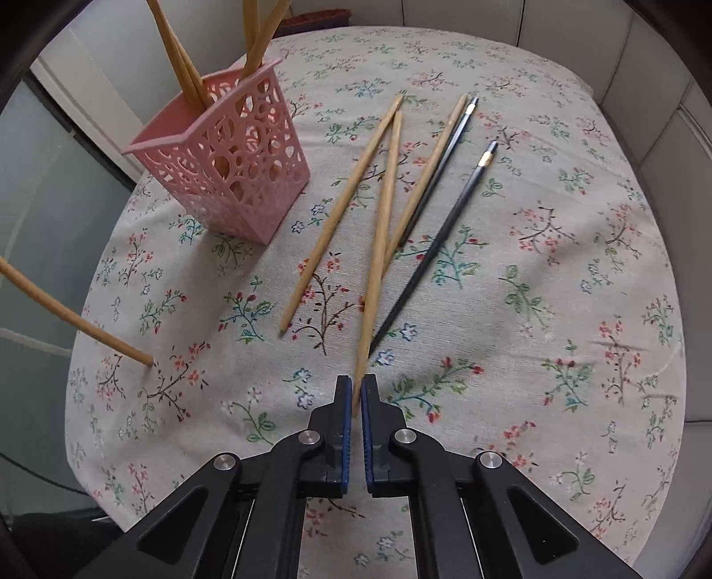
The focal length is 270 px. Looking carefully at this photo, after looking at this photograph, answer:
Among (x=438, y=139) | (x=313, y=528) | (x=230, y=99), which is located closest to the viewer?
(x=230, y=99)

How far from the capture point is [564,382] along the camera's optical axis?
0.12 metres

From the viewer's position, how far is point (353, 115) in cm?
20.2

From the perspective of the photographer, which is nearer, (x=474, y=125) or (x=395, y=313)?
(x=395, y=313)

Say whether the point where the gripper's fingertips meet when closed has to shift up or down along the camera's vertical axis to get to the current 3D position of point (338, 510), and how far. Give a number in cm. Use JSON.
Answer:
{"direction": "down", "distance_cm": 7.0}

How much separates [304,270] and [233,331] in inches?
2.30

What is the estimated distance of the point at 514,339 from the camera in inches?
5.29

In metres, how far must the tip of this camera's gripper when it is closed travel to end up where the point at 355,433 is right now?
0.03

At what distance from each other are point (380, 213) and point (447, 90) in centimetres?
18.8

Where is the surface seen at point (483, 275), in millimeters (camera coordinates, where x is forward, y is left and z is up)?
(146, -73, 22)

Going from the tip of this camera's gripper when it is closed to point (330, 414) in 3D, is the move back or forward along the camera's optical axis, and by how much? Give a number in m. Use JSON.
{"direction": "back", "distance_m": 0.038}

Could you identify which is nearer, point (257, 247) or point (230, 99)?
point (230, 99)

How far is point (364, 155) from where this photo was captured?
0.18m

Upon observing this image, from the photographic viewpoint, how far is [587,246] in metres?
0.14

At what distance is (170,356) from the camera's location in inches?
6.28

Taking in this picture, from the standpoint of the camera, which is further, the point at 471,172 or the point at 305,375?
the point at 471,172

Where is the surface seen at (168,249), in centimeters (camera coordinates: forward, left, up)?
(18.9, 16.0, 5.4)

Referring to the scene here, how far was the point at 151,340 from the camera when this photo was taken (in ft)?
0.54

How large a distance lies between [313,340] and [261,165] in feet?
0.35

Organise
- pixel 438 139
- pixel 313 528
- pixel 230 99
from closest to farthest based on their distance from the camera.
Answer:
pixel 230 99
pixel 313 528
pixel 438 139

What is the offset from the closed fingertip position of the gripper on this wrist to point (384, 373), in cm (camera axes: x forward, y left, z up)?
(0.9, -1.3, 0.5)

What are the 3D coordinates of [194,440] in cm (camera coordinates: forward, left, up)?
(14.0, 10.5, -8.2)

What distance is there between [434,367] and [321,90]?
293mm

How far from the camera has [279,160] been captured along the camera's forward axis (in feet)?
0.48

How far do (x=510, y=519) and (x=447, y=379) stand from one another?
0.10m

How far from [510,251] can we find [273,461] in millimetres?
164

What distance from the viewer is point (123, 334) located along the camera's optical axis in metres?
0.17
